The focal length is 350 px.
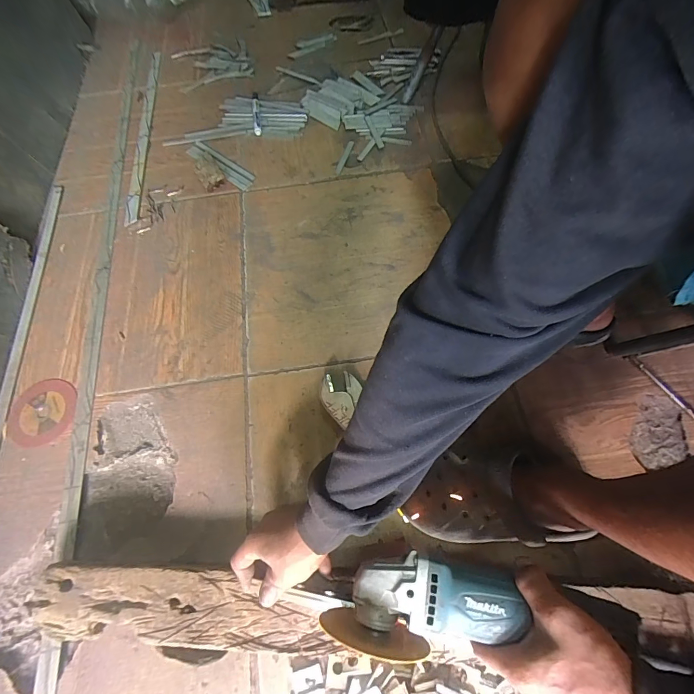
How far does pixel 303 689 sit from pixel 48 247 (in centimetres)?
83.8

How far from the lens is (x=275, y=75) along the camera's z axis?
35.61 inches

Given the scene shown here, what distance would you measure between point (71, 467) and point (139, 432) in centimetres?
9.3

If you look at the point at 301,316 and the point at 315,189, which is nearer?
the point at 301,316

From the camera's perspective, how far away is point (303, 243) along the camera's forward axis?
662 millimetres

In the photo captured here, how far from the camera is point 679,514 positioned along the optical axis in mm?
202

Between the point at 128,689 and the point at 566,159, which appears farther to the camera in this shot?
the point at 128,689

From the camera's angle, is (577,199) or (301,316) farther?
(301,316)

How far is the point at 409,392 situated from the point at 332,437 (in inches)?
11.12

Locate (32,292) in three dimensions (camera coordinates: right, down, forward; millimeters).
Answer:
(-575, -99, 640)

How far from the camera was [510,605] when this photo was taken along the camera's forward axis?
30.3 cm

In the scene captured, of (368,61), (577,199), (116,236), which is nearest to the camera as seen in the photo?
(577,199)

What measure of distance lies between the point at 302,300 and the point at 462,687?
1.791 ft

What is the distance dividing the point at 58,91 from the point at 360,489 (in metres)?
1.127

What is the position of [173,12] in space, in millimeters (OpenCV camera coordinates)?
(-478, -922, 965)

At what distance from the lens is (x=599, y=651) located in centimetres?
25.7

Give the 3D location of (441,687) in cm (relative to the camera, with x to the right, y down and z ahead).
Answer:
(10.2, 36.5, 37.5)

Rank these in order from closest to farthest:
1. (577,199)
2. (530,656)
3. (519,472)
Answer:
(577,199)
(530,656)
(519,472)

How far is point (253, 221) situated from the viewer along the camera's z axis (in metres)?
0.699

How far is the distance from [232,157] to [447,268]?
28.79 inches

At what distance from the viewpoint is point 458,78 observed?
85.2 centimetres

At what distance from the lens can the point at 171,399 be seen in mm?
545

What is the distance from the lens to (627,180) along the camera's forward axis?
0.511ft
